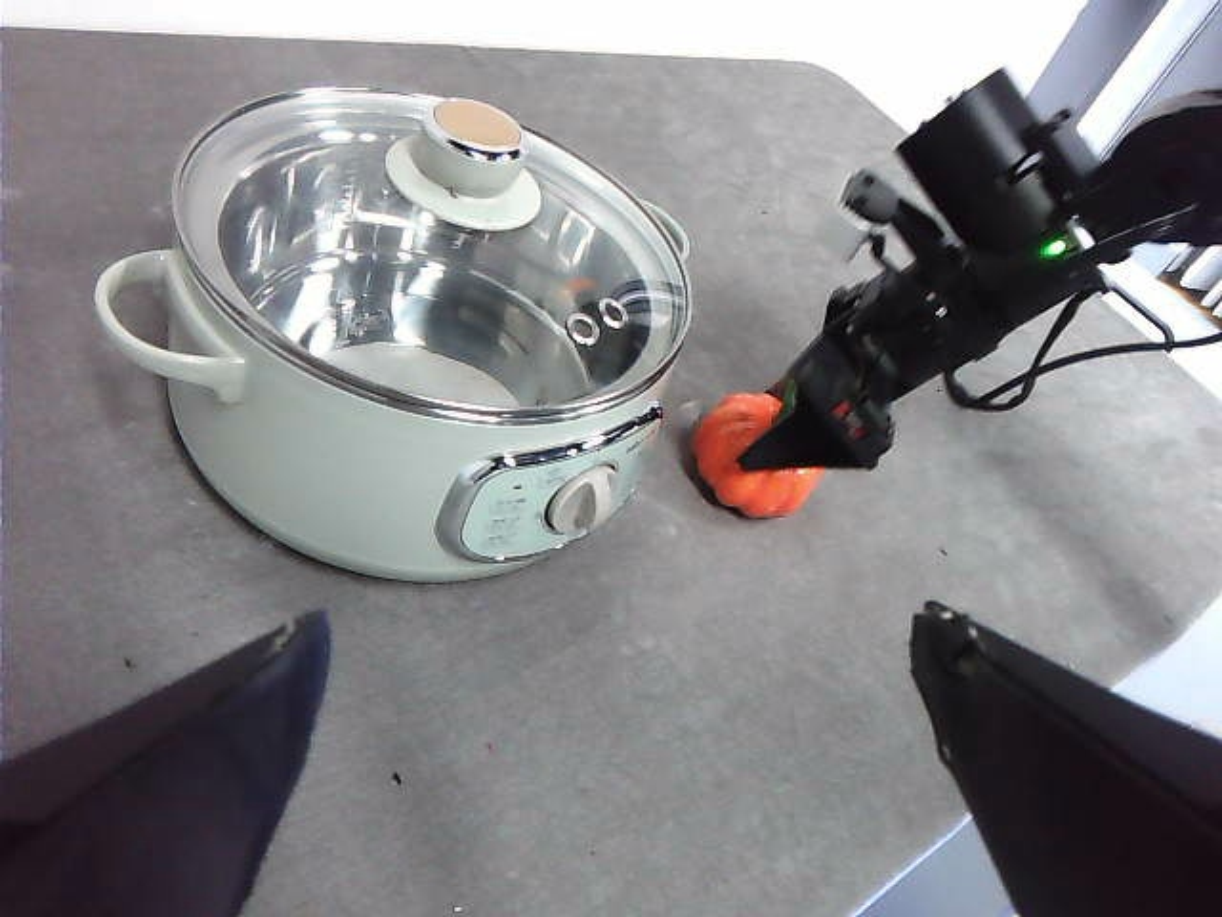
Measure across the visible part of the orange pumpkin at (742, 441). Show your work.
Physical size ≈ 8.2 cm
Edge pixels: (719, 403), (787, 513)
Size in the image = √((787 - 719)² + (513 - 403)²) = 129 px
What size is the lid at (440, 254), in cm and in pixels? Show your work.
Physical size ≈ 23.9 cm
Edge pixels: (174, 214), (687, 293)
Size in the image = √((687 - 174)² + (293 - 214)²) = 519 px
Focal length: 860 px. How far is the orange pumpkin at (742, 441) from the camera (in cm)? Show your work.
Depth = focal length · physical size / size in the image = 860 · 8.2 / 129 = 54.7 cm
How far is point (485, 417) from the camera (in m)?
0.35
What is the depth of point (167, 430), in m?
0.46
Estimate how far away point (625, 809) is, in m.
0.41
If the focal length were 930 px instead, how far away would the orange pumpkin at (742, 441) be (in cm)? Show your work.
Depth = focal length · physical size / size in the image = 930 · 8.2 / 129 = 59.1 cm
